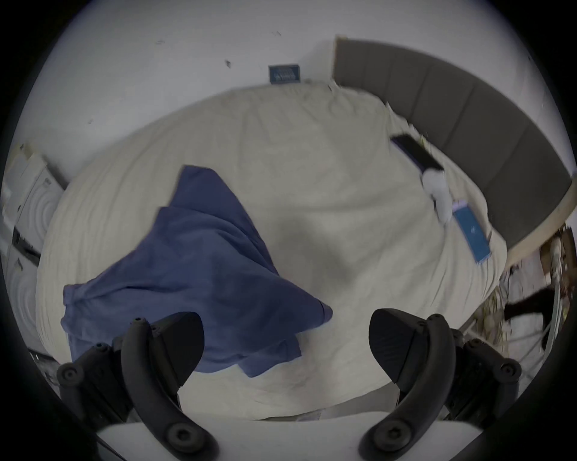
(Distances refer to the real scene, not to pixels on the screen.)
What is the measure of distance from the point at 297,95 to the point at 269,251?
59.2 centimetres

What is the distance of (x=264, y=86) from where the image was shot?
59.9 cm

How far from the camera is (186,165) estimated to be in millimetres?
294

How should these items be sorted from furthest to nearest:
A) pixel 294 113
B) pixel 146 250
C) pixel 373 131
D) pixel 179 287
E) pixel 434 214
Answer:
pixel 294 113 > pixel 373 131 > pixel 434 214 > pixel 146 250 > pixel 179 287

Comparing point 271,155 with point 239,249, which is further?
point 271,155

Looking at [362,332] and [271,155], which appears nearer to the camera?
[362,332]

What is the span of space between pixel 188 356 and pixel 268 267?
14.9cm

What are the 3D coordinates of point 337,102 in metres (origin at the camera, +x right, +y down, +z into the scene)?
(0.162, -0.427, 0.450)

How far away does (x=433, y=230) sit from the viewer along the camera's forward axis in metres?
0.234

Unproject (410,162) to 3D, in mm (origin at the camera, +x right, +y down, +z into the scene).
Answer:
(285, -161, 313)

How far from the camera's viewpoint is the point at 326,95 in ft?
1.603

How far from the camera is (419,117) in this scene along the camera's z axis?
346 millimetres

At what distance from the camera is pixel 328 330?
0.182m

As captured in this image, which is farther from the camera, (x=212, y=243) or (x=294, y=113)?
(x=294, y=113)

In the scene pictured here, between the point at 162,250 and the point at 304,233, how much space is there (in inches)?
8.83

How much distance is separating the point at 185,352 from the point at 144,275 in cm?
22.4

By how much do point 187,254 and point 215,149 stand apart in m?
0.260

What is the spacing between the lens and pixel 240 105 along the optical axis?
1.558ft

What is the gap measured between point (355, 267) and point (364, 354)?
118 mm

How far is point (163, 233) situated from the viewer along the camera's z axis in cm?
23.1

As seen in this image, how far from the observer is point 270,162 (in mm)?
312

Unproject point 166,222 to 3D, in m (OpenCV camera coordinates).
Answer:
(-0.205, -0.013, 0.238)

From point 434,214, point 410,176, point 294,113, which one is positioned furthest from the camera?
point 294,113
